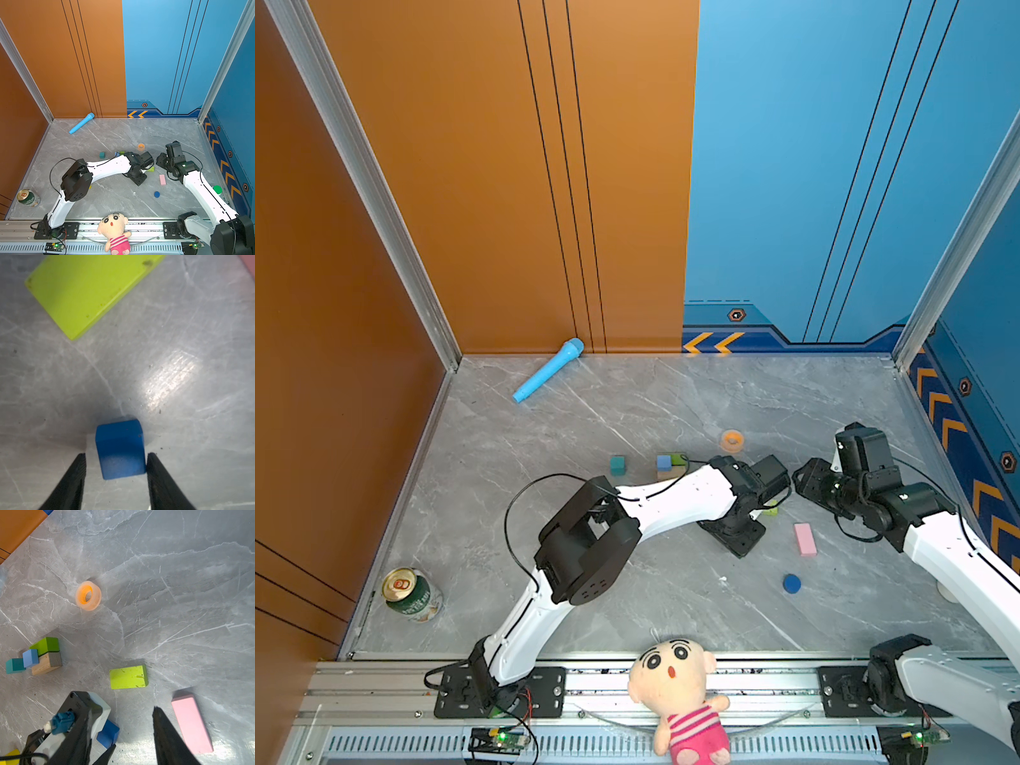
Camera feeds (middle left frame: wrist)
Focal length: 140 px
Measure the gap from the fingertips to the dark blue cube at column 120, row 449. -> 0.5 inches
